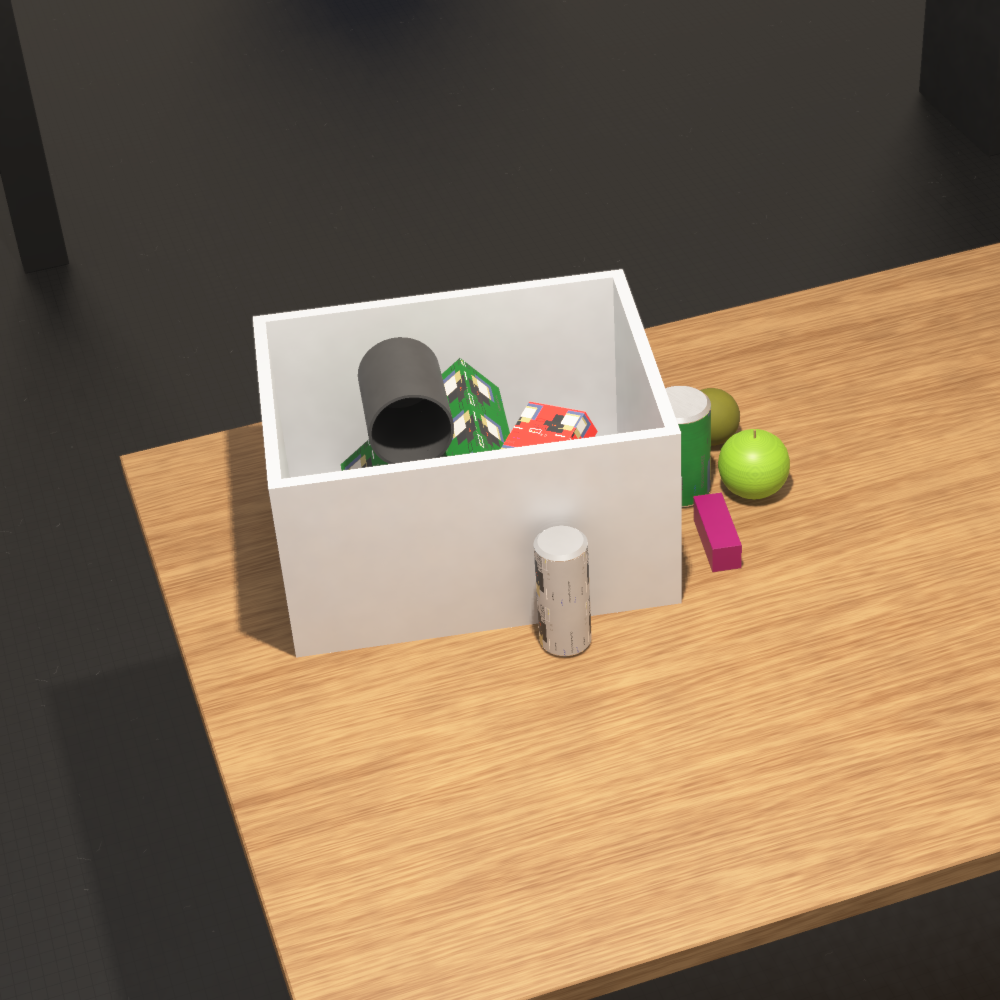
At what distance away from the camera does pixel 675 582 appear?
83.20 inches

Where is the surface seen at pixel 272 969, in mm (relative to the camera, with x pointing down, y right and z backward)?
(582, -282, -2560)

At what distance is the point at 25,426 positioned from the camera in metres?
3.482

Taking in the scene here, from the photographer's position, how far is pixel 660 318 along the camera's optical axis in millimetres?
3622

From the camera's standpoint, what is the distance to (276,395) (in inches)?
87.65

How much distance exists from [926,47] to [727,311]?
70.99 inches

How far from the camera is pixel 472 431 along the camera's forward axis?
82.89 inches

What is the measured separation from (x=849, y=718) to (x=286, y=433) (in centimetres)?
70.3

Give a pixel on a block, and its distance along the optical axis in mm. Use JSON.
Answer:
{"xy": [717, 532], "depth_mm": 2166}

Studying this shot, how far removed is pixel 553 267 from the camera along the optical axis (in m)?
3.771

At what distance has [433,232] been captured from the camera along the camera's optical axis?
3.890m

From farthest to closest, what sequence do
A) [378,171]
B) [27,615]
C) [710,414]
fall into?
[378,171]
[27,615]
[710,414]

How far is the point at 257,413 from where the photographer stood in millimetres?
3472

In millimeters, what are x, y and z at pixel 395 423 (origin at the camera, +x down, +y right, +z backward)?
(-78, -107, -2115)

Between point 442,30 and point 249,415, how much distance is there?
56.23 inches

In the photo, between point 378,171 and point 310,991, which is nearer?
point 310,991

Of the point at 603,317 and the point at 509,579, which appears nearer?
the point at 509,579

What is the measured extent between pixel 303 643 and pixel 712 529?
44.5 centimetres
